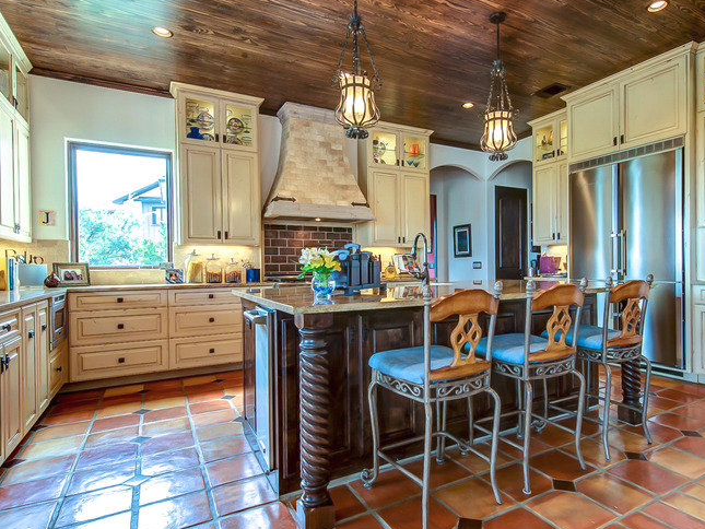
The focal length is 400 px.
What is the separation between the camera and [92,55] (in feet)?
13.0

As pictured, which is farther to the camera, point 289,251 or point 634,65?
point 289,251

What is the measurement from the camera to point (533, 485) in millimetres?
1848

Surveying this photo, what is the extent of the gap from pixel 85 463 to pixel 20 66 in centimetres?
361

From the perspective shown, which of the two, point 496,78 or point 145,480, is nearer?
point 145,480

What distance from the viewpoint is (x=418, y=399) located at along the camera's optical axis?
1.63 metres

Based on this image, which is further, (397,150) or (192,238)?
(397,150)

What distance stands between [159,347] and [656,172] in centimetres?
503

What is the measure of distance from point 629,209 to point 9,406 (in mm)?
4996

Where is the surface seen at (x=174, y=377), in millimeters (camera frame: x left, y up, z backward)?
(1804, -1176, -4259)

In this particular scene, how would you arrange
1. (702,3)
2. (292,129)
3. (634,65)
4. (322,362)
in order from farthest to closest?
(292,129), (634,65), (702,3), (322,362)

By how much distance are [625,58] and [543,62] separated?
764 mm

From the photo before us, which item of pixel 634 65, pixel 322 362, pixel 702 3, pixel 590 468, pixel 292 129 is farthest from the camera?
pixel 292 129

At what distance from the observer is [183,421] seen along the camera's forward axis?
3026 mm

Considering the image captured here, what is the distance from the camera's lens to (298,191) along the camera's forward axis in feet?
15.7

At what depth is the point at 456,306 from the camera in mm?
1586

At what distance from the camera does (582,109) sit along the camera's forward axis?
432 cm

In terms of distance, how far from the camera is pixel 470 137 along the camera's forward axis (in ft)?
19.8

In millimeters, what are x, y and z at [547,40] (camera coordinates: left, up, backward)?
(-1695, 1921, -3428)

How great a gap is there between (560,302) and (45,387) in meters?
3.58

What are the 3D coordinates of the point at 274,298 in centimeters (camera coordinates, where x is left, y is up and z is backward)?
(36, -17, -196)

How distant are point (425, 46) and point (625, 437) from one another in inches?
135

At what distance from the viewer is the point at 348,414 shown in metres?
2.02
